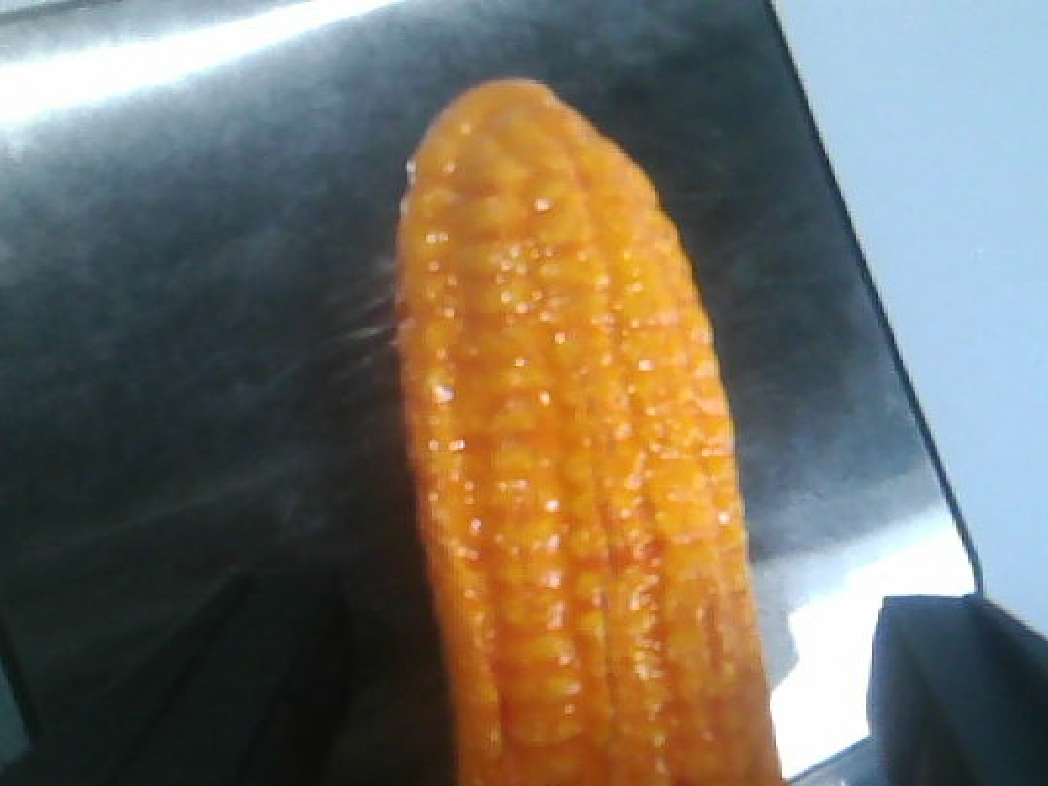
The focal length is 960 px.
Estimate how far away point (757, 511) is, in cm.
14.8
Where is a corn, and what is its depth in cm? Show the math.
Pixel: (569, 429)
Edge pixels: (423, 537), (740, 497)
Size in pixels = √((740 − 423)² + (537 − 497)²) = 320 px
Actual size ≈ 3.5 cm
Depth = focal length × actual size ÷ size in pixels = 960 × 3.5 ÷ 320 = 10.5 cm
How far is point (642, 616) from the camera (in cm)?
9.9
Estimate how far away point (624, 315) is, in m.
0.107
